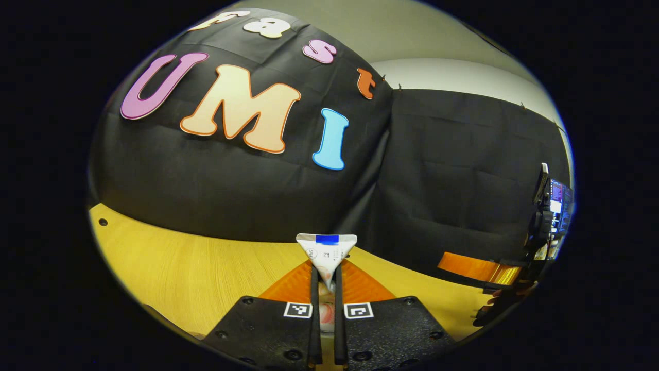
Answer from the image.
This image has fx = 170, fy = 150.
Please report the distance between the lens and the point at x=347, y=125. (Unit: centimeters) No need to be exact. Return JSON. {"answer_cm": 71}
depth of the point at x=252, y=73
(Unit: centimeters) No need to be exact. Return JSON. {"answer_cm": 39}
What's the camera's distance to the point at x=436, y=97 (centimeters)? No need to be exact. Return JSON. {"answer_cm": 77}
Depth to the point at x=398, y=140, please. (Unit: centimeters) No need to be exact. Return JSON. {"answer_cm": 93}
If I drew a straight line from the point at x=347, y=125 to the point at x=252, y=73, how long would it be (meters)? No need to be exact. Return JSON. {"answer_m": 0.49}
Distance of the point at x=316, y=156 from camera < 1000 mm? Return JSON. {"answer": true}
